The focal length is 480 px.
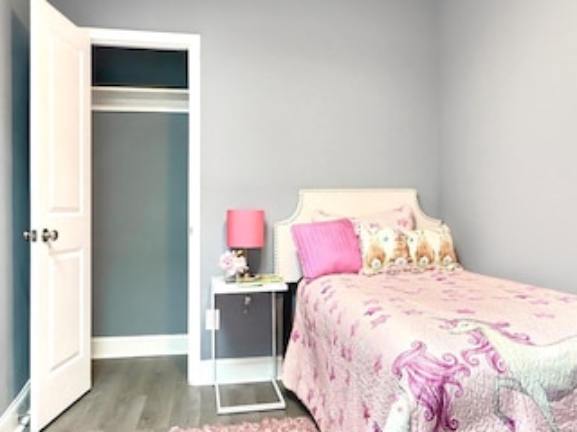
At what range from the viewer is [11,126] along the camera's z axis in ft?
8.01

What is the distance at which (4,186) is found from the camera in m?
2.34

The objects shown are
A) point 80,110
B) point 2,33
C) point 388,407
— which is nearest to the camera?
point 388,407

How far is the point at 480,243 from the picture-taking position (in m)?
2.81

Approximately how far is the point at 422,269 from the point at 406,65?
146cm

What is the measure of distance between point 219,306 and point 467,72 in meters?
2.17

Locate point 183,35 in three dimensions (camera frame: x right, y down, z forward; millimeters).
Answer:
(-663, -1156, 3043)

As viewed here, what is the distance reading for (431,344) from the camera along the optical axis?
133 cm

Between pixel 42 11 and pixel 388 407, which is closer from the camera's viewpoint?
pixel 388 407

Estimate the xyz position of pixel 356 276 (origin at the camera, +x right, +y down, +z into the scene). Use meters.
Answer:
(0.38, 0.33, 2.62)

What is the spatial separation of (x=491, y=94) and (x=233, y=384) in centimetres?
238

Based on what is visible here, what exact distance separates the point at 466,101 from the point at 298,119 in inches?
42.5

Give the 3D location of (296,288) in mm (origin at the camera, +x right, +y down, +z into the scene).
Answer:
(62, 475, 3116)

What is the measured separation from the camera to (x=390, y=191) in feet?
10.5

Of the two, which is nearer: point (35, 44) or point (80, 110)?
point (35, 44)

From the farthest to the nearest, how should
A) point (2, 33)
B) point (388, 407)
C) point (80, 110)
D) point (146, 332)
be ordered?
point (146, 332) → point (80, 110) → point (2, 33) → point (388, 407)

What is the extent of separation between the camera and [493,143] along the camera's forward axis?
2.67m

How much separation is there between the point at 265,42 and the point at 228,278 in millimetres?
1557

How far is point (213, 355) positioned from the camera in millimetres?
2874

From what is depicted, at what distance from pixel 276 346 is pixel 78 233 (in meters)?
1.41

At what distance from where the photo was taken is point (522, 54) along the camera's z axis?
7.85ft

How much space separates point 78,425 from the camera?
2466mm

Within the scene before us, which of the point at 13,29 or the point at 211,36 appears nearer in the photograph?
the point at 13,29
